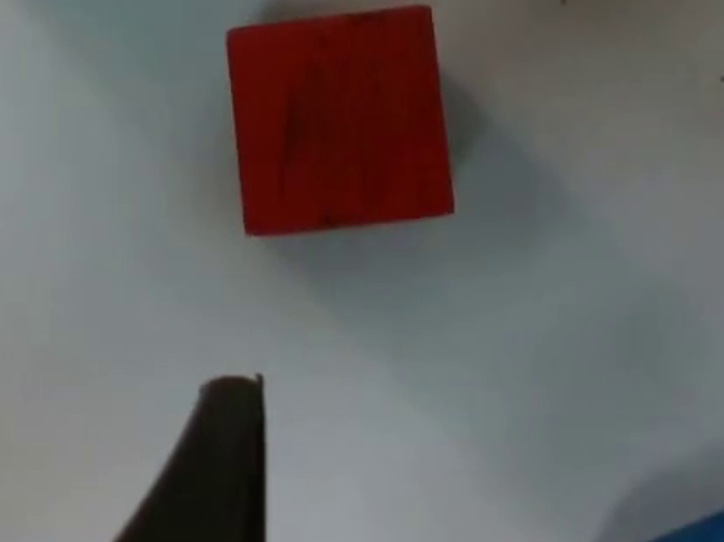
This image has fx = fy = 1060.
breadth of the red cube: 4.7 cm
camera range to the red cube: 24.4 cm
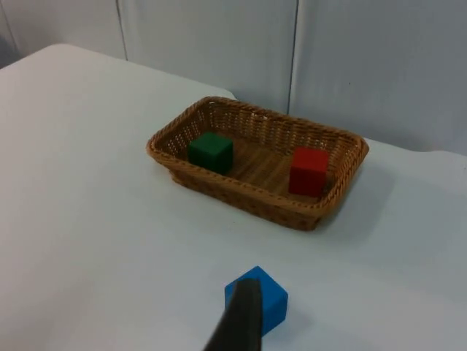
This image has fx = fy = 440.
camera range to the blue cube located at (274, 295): 47.3 cm
